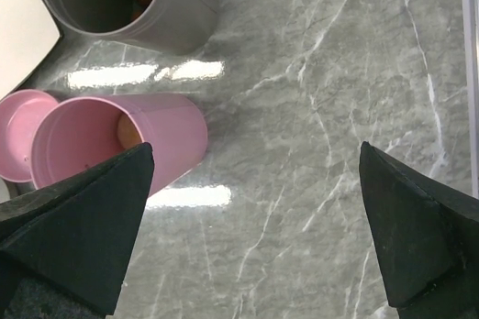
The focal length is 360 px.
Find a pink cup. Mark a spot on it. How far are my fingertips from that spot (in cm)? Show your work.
Where the fingertips would meet: at (253, 152), depth ≈ 14.9 cm
Pink cup: at (74, 138), depth ≈ 33.7 cm
Forward = object depth - fingertip depth = 33.7 - 14.9 = 18.8 cm
Right of the fingertips ≈ -17.5 cm
Down from the fingertips ≈ 1.1 cm
Straight-line distance = √(forward² + right² + down²) = √(18.8² + (-17.5)² + 1.1²) = 25.7 cm
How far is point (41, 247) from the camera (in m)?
0.077
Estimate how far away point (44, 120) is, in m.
0.292
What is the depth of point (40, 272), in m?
0.077
